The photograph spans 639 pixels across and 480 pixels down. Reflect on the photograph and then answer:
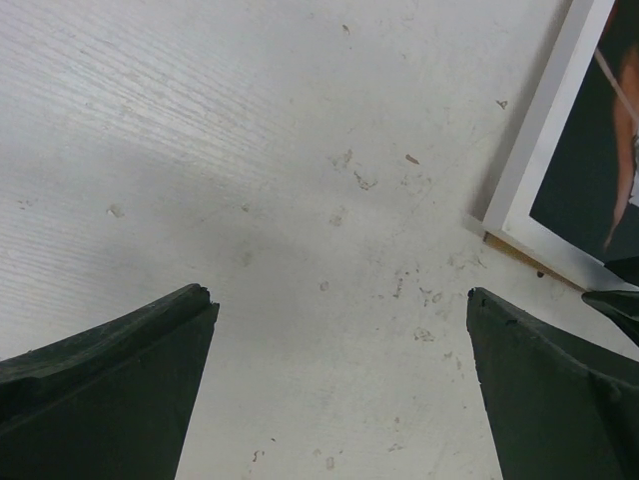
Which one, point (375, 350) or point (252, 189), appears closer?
point (252, 189)

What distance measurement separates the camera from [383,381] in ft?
1.109

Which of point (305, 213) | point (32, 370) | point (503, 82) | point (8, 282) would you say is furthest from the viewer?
point (503, 82)

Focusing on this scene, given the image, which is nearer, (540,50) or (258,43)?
(258,43)

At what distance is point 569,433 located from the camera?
0.243 feet

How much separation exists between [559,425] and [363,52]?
257 mm

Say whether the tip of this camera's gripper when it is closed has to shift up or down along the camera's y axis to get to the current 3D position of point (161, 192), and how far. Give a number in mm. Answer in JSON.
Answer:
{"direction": "up", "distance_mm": 46}

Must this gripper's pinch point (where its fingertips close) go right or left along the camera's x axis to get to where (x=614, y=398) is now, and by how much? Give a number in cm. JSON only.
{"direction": "right", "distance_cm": 3.8}

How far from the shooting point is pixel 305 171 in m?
0.282

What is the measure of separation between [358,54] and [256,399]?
24.1cm

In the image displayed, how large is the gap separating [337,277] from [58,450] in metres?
0.237

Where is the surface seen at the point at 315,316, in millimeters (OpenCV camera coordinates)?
(-2, 54, 305)

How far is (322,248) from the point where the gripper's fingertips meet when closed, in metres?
0.148

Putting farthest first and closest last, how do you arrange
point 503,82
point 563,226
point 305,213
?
point 563,226 → point 503,82 → point 305,213

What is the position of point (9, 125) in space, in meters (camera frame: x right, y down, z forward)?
(-0.152, -0.056, 0.223)

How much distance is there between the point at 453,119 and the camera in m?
0.315

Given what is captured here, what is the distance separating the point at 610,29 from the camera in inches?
13.74

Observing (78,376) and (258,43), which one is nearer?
(78,376)

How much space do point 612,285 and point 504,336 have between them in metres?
0.338

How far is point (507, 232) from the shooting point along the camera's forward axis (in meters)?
0.298

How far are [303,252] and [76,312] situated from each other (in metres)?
0.136

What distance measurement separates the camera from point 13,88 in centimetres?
22.1

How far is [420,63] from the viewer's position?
29.6 cm

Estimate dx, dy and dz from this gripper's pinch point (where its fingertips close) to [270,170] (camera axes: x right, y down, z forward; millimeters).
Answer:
(-37, -62, 124)

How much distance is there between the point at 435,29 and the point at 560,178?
0.163 m

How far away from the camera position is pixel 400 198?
0.311 meters

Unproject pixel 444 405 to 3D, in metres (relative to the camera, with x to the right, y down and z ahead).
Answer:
(0.110, 0.144, 0.368)
